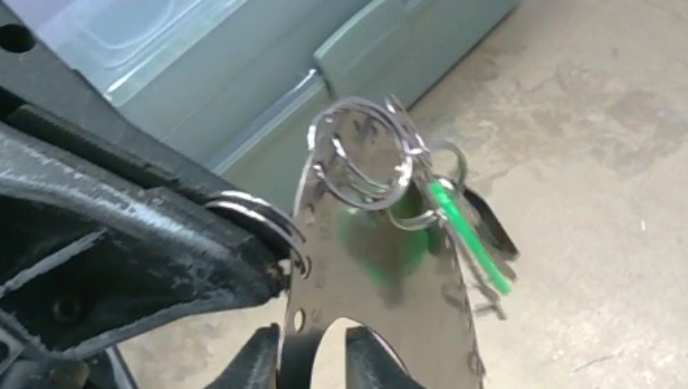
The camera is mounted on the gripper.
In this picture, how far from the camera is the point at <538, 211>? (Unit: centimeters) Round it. 54 centimeters
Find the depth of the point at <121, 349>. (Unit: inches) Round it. 24 inches
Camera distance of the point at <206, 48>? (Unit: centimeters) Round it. 50 centimeters
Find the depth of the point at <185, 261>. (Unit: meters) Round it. 0.12 meters
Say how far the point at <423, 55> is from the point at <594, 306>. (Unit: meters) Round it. 0.28 meters
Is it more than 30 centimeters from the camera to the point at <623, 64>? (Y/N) Y
